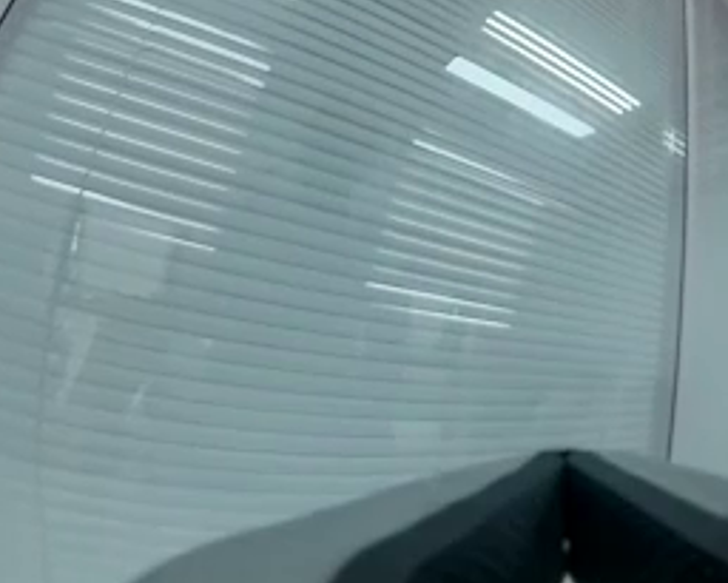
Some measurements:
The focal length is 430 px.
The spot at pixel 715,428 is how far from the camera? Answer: 86.4 cm.
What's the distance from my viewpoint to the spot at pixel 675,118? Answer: 80.2 cm.
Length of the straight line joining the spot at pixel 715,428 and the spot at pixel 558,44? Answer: 105.7 cm.
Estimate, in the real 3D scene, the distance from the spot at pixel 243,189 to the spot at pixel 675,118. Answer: 97.6 cm.
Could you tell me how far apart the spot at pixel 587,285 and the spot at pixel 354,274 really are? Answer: 42.7 cm.
